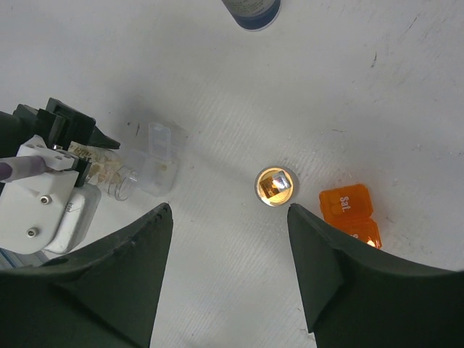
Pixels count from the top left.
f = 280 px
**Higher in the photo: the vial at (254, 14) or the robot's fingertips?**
The vial at (254, 14).

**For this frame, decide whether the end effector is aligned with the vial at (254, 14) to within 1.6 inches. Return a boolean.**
True

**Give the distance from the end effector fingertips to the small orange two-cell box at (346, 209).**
About 13.1 centimeters.

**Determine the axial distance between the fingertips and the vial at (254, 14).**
About 20.0 centimeters.

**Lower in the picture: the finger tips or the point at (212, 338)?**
The point at (212, 338).

